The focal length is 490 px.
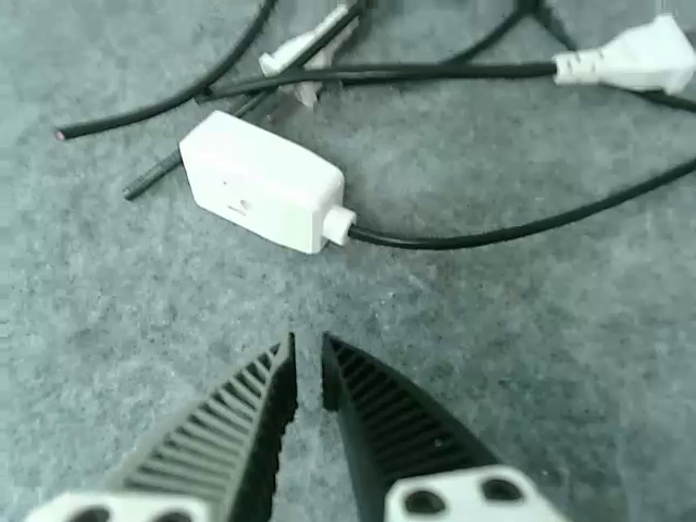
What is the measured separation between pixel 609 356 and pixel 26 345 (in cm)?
19.2

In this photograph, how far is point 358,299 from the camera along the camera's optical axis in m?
0.159

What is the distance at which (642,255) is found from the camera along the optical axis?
14.8cm

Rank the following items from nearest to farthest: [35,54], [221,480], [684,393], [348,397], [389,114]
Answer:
1. [221,480]
2. [348,397]
3. [684,393]
4. [389,114]
5. [35,54]

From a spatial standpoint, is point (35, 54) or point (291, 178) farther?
point (35, 54)

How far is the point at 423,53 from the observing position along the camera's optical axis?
184 mm

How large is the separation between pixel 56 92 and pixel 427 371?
190mm

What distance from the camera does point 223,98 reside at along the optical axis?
0.178m

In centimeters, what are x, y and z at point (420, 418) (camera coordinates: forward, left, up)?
(9.6, -1.4, -3.1)

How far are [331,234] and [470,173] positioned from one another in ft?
0.175

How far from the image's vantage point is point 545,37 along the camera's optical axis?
177 mm

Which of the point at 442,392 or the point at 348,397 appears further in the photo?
the point at 442,392

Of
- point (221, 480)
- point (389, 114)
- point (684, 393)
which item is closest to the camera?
point (221, 480)

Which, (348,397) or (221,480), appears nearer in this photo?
(221,480)

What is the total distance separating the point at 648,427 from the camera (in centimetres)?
13.4

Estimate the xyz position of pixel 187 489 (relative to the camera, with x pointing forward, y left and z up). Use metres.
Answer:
(0.077, 0.025, -0.036)

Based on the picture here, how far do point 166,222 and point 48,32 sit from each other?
0.120 meters

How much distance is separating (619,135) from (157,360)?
0.556 ft

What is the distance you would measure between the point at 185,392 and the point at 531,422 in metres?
0.106

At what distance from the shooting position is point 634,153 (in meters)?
0.158

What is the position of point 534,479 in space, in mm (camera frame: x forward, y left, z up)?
(136, -52, -60)

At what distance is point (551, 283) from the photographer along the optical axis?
15.0 cm

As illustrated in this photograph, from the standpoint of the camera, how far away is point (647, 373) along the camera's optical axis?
13.8 cm
